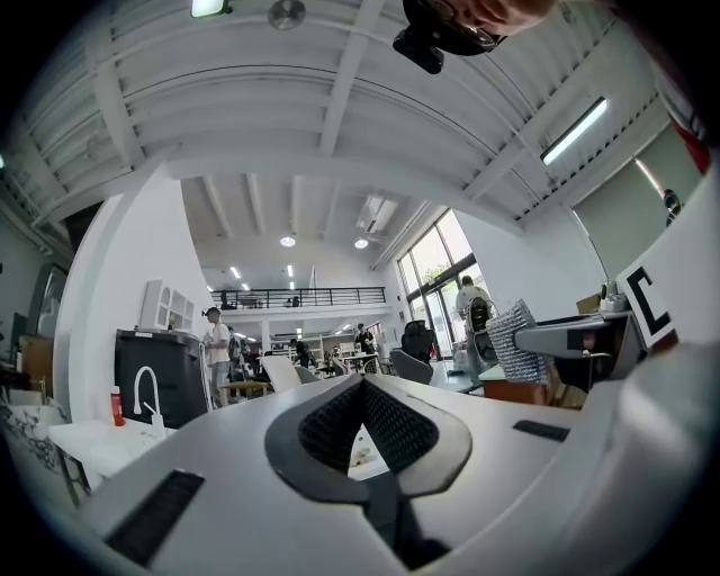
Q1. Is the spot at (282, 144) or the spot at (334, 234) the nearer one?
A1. The spot at (282, 144).

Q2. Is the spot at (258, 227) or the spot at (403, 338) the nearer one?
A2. The spot at (403, 338).

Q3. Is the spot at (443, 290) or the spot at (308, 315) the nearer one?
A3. The spot at (443, 290).

